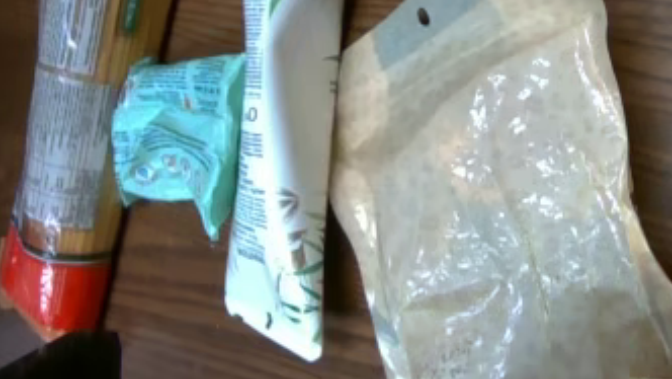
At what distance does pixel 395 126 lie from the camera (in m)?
0.266

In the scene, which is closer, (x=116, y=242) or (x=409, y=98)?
(x=409, y=98)

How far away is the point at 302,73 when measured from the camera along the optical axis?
284 millimetres

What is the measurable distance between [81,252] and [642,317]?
0.988ft

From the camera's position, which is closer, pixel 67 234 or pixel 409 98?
pixel 409 98

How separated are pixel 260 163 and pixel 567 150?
0.417ft

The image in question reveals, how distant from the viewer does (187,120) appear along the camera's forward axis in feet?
1.064

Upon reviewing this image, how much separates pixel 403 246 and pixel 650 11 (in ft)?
0.426

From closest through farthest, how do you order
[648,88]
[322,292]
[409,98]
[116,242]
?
[648,88]
[409,98]
[322,292]
[116,242]

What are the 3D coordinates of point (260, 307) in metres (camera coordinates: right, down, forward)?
(-0.034, 0.054, 0.322)

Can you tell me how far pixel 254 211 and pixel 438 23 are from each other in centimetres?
11.1

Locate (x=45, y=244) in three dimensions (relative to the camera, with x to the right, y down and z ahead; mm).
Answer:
(-156, 28, 387)

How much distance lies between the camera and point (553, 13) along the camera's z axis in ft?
0.691

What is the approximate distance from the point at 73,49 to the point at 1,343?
0.763ft

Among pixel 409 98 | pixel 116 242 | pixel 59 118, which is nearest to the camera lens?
pixel 409 98

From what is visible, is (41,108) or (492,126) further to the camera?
(41,108)

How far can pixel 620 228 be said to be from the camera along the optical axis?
20.4 centimetres

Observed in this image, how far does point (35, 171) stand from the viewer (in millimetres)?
378

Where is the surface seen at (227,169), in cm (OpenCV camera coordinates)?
(-4.6, -1.0, 30.0)

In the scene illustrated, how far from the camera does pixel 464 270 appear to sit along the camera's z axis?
24.2cm

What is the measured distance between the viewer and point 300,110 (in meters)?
0.284

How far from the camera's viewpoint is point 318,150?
293mm

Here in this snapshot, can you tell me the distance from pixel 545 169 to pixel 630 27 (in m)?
0.067
